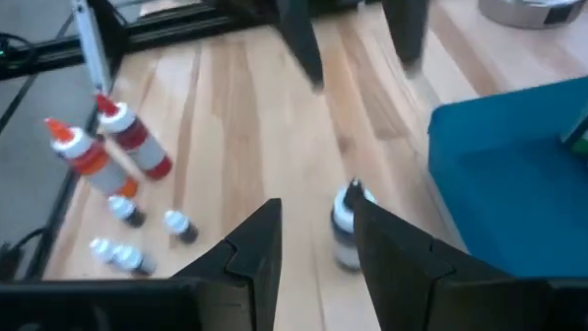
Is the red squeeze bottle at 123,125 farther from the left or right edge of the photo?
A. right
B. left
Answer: A
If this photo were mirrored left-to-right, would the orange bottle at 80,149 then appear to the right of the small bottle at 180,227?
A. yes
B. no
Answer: A
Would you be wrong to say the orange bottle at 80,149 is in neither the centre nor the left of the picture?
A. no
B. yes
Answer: B
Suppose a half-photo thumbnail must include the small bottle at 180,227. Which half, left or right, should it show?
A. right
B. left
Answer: B
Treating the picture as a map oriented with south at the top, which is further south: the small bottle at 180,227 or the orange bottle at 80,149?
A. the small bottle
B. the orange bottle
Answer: B
